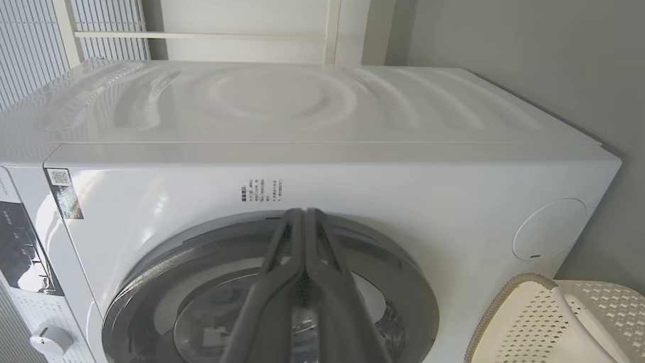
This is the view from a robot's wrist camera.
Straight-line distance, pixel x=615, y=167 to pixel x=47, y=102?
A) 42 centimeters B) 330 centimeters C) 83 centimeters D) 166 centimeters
C
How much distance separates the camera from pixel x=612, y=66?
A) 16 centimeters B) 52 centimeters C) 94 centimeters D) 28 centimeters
B
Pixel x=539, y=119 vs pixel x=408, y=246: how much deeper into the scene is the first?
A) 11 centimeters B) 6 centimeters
A
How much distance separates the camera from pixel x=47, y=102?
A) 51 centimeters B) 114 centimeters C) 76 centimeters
A
